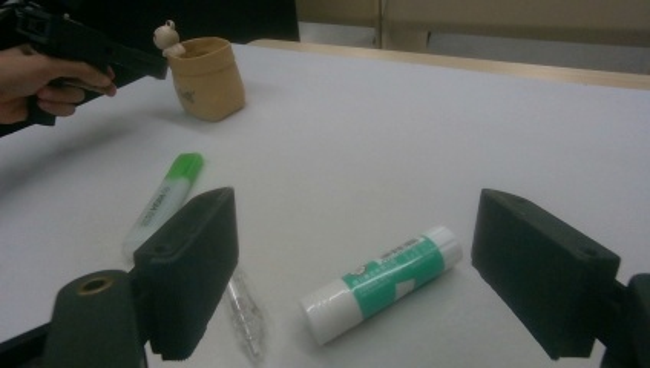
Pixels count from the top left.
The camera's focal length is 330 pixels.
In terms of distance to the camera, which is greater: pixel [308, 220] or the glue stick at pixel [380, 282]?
Pixel [308, 220]
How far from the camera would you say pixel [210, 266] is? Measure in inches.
3.2 in
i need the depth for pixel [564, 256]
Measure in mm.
66 mm
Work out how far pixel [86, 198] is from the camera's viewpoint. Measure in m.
0.304 m
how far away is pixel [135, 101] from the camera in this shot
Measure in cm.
46.4 cm
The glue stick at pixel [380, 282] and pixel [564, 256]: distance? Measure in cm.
11.7 cm
